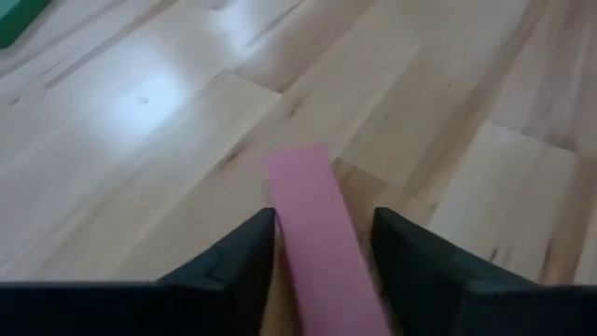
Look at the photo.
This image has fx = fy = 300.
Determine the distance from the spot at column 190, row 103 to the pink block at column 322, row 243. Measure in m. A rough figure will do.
0.09m.

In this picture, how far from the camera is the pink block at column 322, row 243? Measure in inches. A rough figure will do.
4in.

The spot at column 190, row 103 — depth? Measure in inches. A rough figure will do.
5in.

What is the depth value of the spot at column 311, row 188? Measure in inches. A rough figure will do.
4in.

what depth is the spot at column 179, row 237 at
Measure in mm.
102mm.

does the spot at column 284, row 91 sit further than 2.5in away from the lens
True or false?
True.

